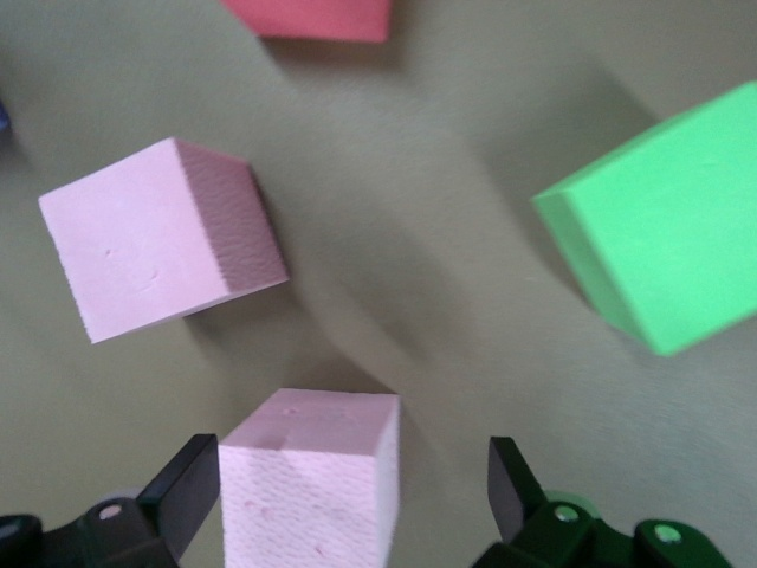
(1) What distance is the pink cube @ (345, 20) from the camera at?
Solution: approximately 18.2 centimetres
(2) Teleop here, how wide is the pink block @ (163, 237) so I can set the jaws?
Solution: approximately 8.3 centimetres
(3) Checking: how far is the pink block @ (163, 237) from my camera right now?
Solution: approximately 16.6 centimetres
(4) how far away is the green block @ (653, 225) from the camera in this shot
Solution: approximately 14.0 centimetres
